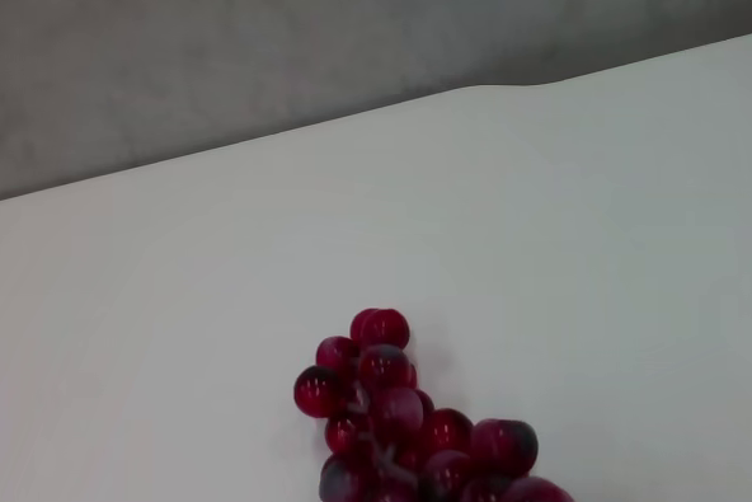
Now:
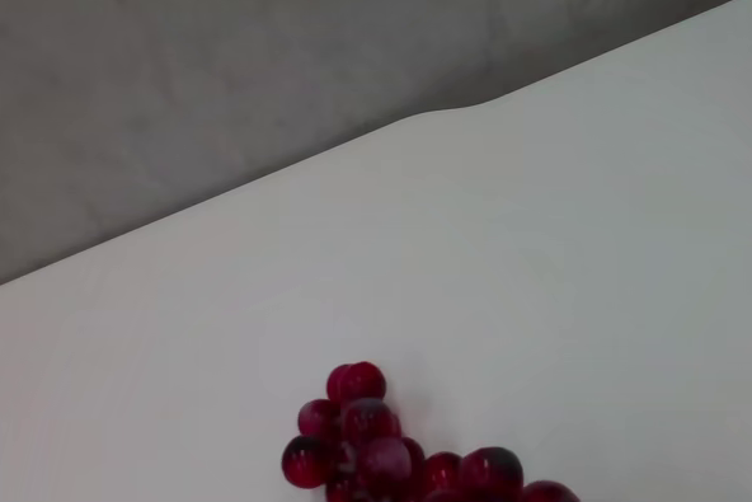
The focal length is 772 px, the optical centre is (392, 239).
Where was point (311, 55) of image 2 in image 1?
[377, 7]
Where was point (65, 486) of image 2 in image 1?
[64, 393]
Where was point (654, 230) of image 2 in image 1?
[711, 230]
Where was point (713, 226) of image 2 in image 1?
out of view
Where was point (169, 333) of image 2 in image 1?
[191, 262]
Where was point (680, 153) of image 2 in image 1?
[746, 159]
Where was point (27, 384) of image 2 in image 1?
[38, 291]
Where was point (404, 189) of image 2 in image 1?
[450, 157]
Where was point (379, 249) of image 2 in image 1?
[417, 211]
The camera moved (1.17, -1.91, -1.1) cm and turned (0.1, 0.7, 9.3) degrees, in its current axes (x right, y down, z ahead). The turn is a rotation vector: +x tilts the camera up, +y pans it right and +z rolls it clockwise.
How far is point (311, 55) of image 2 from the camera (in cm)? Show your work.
Same point in image 1: (377, 7)
Lens distortion: small
Without the rotation = (377, 7) rotated by (-0.1, -0.7, -9.3) degrees = (330, 15)
Shift in y = 15 - 55 = -40 px
Pixels from centre = 15 - 239 = -224 px
Depth = (focal length * move down - pixels from centre * move ahead) / shift = (772 * (-1.91) - (-224) * (-1.1)) / (-40) = (-1474.52 - 246.4) / (-40) = -1720.92 / (-40) = 43.0 cm
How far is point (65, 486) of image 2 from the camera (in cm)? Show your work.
Same point in image 1: (64, 393)
Lens distortion: small
Without the rotation = (64, 393) rotated by (-0.1, -0.7, -9.3) degrees = (82, 447)
Shift in y = 447 - 486 = -39 px
Pixels from centre = 447 - 239 = 208 px
Depth = (focal length * move down - pixels from centre * move ahead) / shift = (772 * (-1.91) - 208 * (-1.1)) / (-39) = (-1474.52 - (-228.8)) / (-39) = -1245.72 / (-39) = 31.9 cm
